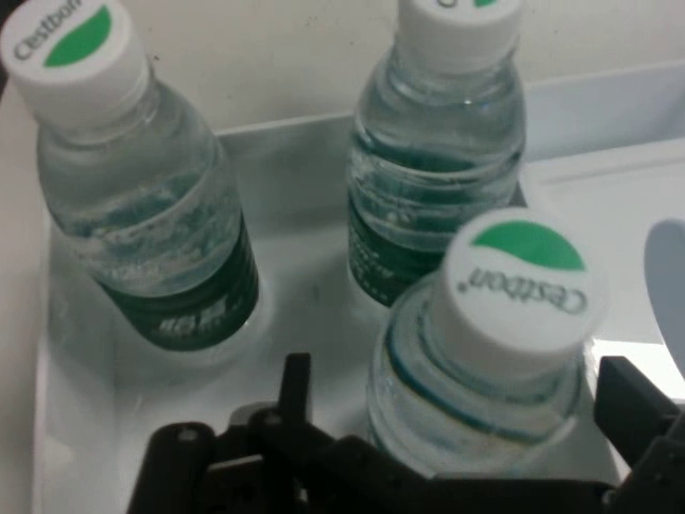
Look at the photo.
checking depth order, point (667,192) or point (383,181) nearer the camera? Reply in plain English.
Answer: Point (383,181) is closer to the camera.
Depth-wise, which is further back, point (458,399) or point (491,181)? Reply in plain English.
Answer: Point (491,181) is the more distant one.
How far away from the viewer does point (420,59) sit in centimetres? Reply in plain English.
Answer: Point (420,59) sits about 17.3cm away.
From the viewpoint of this shot, is point (364,20) under 20cm away?
Answer: no
What is the true 3D distance from point (420,59) to point (667,192) in centimetres? Reply in plain English.
Answer: ~14.9cm
need distance point (364,20) to point (383,181)
(in centimetres) Reply in plain English.
Answer: About 24.3cm, straight-line.
